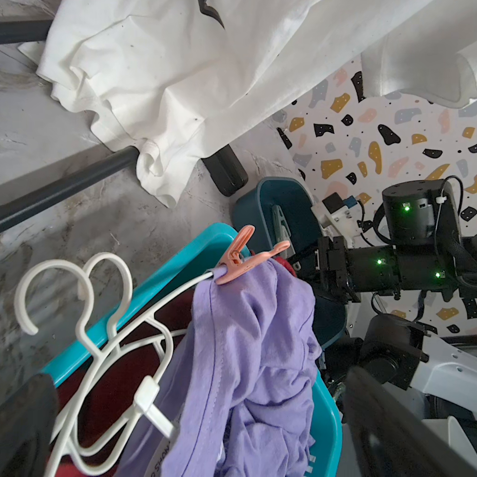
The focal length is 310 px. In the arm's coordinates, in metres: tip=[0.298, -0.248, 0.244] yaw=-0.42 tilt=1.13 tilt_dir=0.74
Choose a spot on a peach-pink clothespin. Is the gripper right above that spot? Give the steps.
Peach-pink clothespin: pixel (238, 267)
Going straight down, the gripper lands at: (17, 393)
Offset right in the image ≈ 0.118 m
Offset up in the image ≈ 0.088 m
Image right, in the arm's axes = (cos(yaw), sin(yaw)) = (cos(-0.42), sin(-0.42)) = (0.913, -0.408)
Image up, in the arm's axes = (-sin(yaw), cos(yaw)) = (0.408, 0.913)
Move = offset right · image right + offset up · image up = 0.118 · (0.913, -0.408) + 0.088 · (0.408, 0.913) = (0.144, 0.032) m
Goal = tip + move = (0.298, -0.248) + (0.144, 0.032) = (0.442, -0.216) m
Distance to move = √(0.144² + 0.032²) = 0.148 m
Lined up (within 0.02 m)? 0.148 ≥ 0.02, so no
